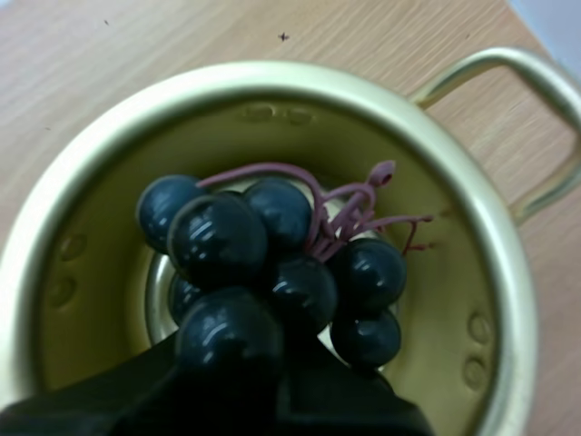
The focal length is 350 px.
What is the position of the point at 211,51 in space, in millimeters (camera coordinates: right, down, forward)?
(-41, -86, 178)

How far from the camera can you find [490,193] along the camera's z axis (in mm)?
103

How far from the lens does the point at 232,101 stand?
0.11 metres

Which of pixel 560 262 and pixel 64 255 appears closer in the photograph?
pixel 64 255

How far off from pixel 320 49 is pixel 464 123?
8.3cm

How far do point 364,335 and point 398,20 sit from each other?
0.545 feet

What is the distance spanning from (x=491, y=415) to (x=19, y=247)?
142 millimetres

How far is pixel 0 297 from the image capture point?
9.8 cm

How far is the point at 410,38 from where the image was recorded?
0.18 m

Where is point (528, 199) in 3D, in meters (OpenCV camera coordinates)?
(0.119, -0.011, 0.178)

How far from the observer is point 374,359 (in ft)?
0.31

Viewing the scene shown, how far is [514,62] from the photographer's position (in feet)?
0.60

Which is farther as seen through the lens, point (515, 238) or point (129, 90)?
point (129, 90)

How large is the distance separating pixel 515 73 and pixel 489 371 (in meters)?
0.16

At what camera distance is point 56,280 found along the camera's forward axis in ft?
0.36

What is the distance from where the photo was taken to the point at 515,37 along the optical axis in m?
0.18

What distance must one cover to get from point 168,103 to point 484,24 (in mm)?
174

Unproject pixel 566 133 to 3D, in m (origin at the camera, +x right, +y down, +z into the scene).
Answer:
(0.142, -0.045, 0.181)

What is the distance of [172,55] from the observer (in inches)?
6.97

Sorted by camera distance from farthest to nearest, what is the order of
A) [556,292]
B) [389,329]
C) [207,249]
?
1. [556,292]
2. [389,329]
3. [207,249]

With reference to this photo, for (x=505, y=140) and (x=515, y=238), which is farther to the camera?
(x=505, y=140)

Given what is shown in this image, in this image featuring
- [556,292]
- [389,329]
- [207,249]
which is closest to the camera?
[207,249]
